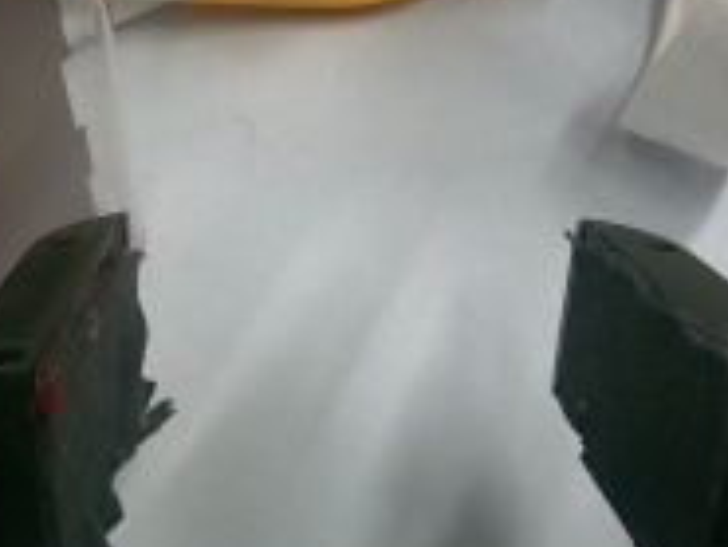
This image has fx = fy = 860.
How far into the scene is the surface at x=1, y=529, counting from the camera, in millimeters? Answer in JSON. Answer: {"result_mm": 59}
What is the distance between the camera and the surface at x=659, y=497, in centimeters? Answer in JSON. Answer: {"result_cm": 7.3}
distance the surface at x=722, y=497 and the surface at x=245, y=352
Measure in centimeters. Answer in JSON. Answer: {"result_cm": 7.9}
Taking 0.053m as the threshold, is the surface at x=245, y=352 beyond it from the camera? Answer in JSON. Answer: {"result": true}
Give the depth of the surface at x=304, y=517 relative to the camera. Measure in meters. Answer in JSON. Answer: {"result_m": 0.117}
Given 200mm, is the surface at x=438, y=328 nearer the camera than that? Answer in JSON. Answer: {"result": true}
